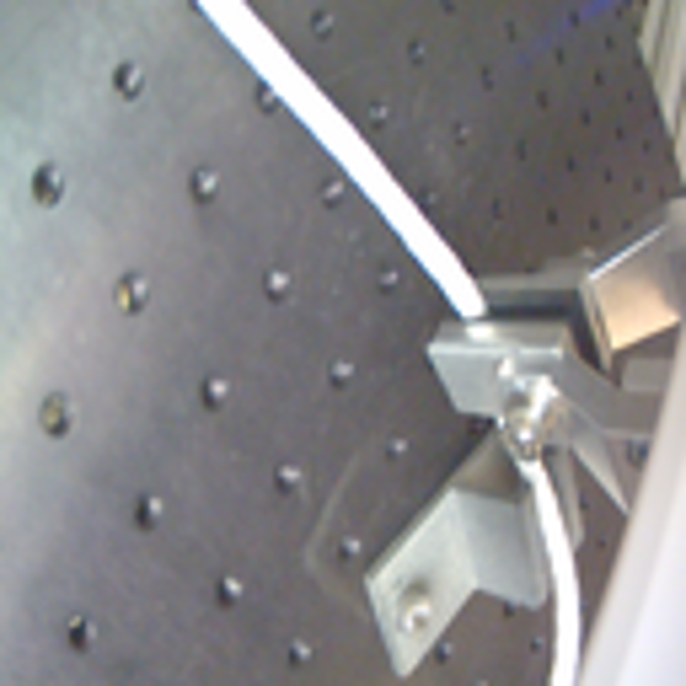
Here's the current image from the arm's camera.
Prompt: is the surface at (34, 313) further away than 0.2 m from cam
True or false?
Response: False.

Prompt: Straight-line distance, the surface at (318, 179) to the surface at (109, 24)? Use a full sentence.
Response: The straight-line distance between the surface at (318, 179) and the surface at (109, 24) is 0.06 m.

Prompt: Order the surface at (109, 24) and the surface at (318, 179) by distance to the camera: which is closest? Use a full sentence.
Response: For the surface at (109, 24) versus the surface at (318, 179), closer to the camera is the surface at (109, 24).

